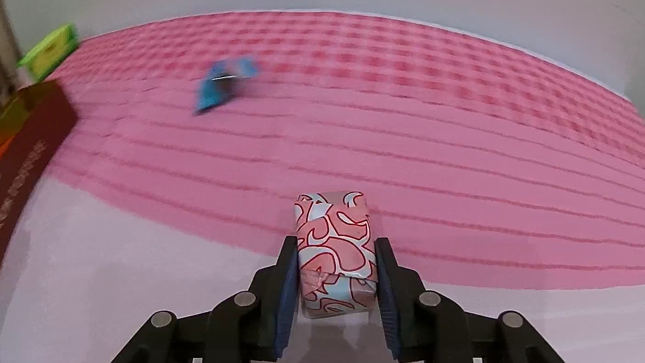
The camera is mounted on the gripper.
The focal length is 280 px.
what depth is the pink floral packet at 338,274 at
It's 0.099 m away.
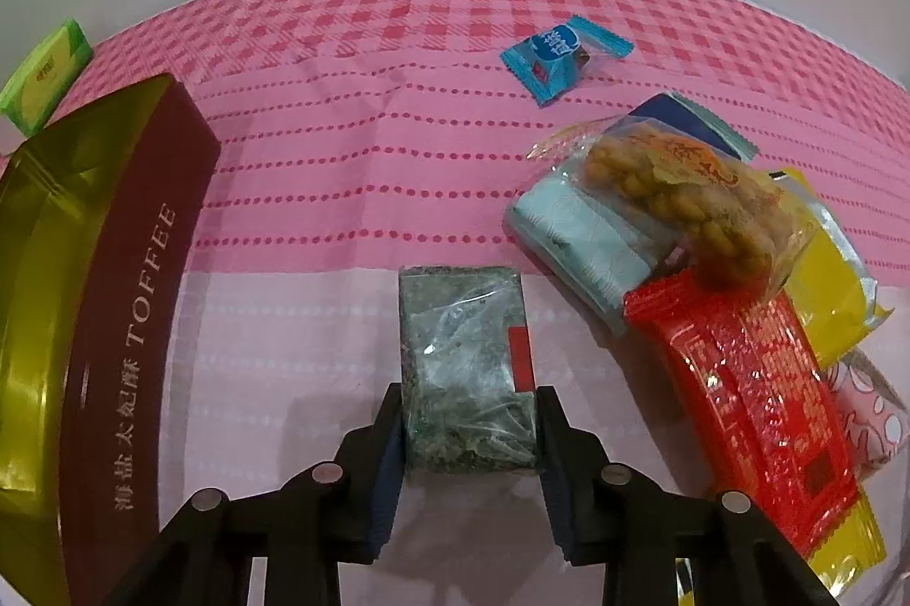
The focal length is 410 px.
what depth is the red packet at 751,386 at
It's 0.096 m away.
